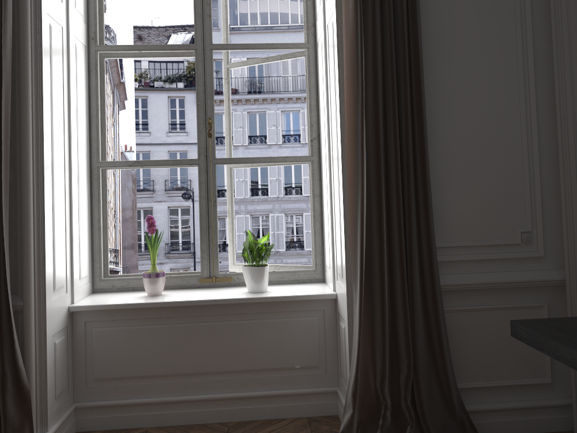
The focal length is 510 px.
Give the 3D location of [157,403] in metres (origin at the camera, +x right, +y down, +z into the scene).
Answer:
(-0.73, 1.03, 2.91)

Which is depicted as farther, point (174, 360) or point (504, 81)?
point (174, 360)

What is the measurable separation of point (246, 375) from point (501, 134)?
1.92m

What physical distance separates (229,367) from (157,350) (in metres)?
0.41

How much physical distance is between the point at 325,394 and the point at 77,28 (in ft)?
8.45

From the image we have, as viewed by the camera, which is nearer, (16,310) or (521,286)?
(16,310)

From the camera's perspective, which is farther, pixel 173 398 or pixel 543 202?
pixel 173 398

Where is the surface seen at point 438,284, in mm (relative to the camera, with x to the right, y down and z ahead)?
(756, 340, 2598)

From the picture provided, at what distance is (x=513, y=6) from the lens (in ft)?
8.66

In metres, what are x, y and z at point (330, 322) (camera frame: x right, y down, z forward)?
(0.24, 0.61, 2.98)

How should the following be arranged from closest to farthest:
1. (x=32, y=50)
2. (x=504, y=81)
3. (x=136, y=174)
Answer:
(x=32, y=50), (x=504, y=81), (x=136, y=174)

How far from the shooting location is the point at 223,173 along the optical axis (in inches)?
239

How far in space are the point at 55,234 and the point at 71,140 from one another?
0.56 m

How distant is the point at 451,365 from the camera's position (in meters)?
2.59

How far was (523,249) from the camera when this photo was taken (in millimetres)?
2690

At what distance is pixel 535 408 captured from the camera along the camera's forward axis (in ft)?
8.82

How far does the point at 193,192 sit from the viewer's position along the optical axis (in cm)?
604

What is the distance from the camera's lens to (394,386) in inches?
98.6

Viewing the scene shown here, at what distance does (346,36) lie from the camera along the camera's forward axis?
97.5 inches

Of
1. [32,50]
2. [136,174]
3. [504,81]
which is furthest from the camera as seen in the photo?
[136,174]

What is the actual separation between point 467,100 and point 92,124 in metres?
2.22

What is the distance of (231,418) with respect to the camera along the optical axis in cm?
294

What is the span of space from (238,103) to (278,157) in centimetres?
305
